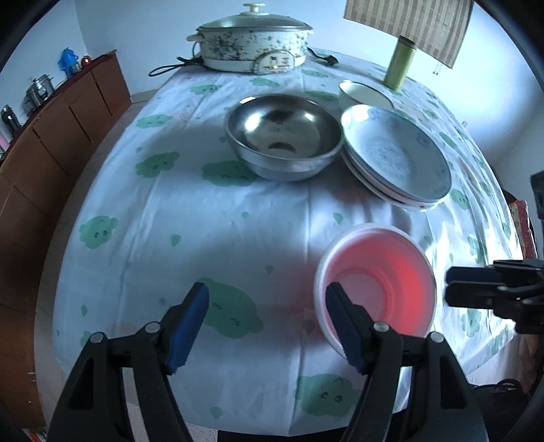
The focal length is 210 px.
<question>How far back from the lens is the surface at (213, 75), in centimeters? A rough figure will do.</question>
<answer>36 centimeters or so.</answer>
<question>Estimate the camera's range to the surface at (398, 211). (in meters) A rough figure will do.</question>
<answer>0.22 meters.</answer>
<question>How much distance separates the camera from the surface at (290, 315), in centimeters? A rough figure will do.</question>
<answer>That's 17 centimeters.</answer>
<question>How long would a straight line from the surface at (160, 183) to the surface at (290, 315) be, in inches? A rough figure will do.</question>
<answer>Just about 8 inches.</answer>
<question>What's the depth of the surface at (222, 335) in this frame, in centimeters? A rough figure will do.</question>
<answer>It's about 16 centimeters away.</answer>
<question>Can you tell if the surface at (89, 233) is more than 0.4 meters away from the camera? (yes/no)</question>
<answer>No.</answer>
